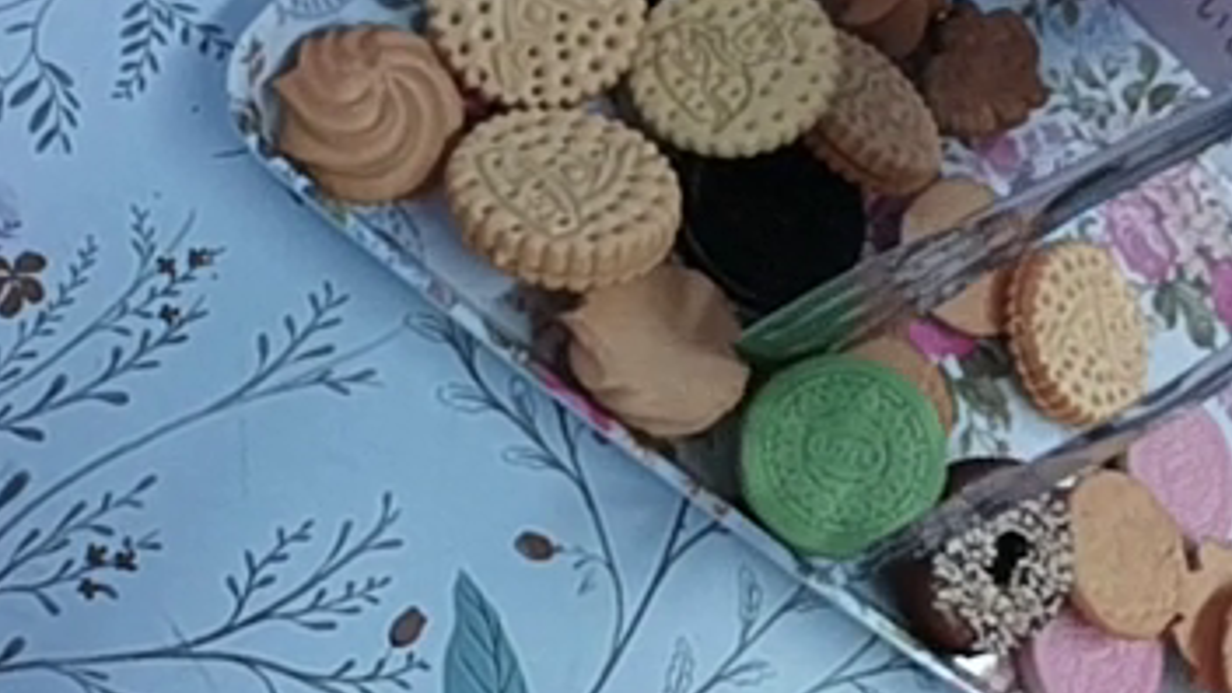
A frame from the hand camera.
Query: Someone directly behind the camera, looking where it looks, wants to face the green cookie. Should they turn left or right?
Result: right
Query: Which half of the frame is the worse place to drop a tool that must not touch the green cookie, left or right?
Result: right
